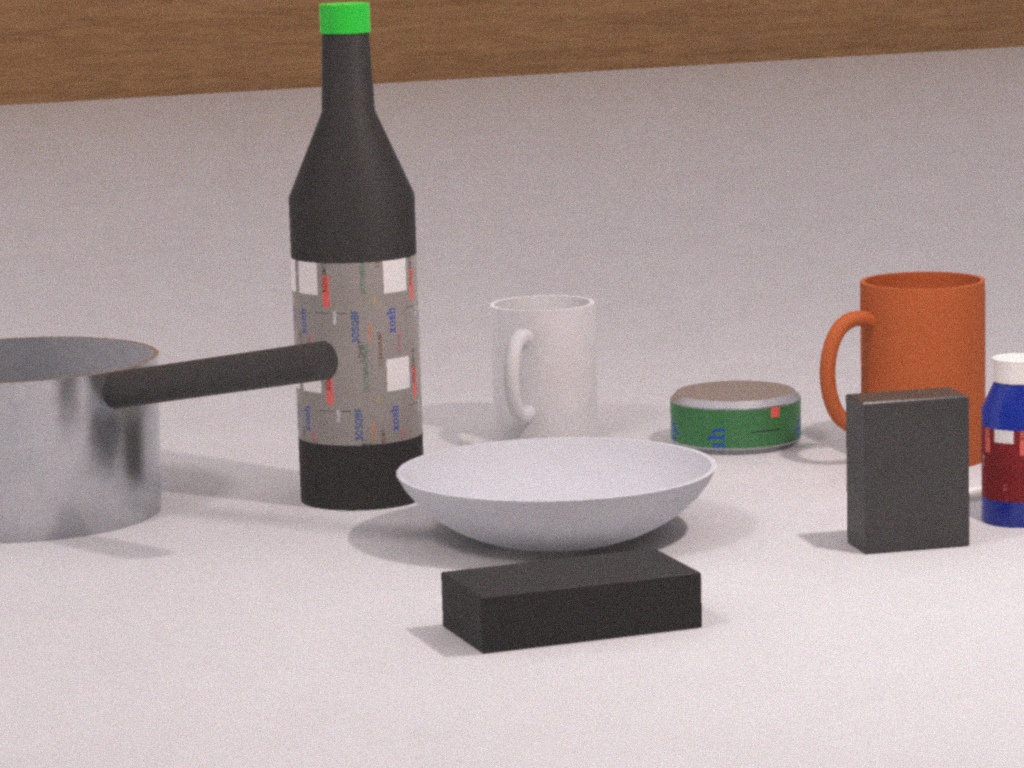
more distant: the box at (907, 470) or the can at (736, 417): The can.
point (981, 379) z distance from camera: 2.03 metres.
depth of the bowl at (557, 480): 1.93 metres.
